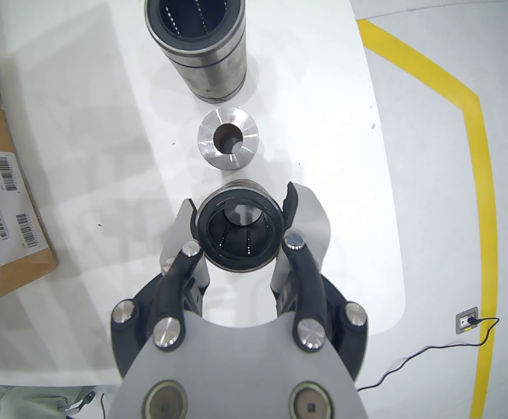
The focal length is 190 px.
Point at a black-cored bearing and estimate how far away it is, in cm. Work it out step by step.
Position in the image: (233, 245)
Opposite edges: (215, 191), (265, 265)
Size in pixels = sqrt((265 - 215)**2 + (265 - 191)**2) = 89 px
Real size ~ 4.8 cm
Depth = focal length * real size / size in pixels = 190 * 4.8 / 89 = 10.2 cm
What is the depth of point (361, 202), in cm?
16.8
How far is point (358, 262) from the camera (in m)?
0.178
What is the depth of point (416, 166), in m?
0.714
